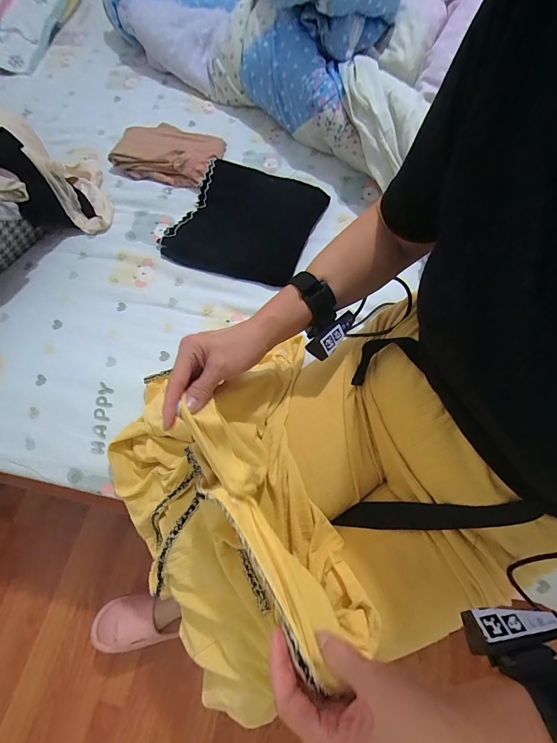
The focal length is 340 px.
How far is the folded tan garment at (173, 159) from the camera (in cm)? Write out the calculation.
Edges: (124, 131), (223, 157)
True span ≈ 23.5 cm
Apparent span = √((223 − 124)² + (157 − 131)²) = 102 px
Depth = focal length × true span ÷ apparent span = 340 × 23.5 ÷ 102 = 78.3 cm
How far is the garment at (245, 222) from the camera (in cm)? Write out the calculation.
Edges: (164, 232), (296, 267)
True span ≈ 27.7 cm
Apparent span = √((296 − 164)² + (267 − 232)²) = 137 px
Depth = focal length × true span ÷ apparent span = 340 × 27.7 ÷ 137 = 68.7 cm
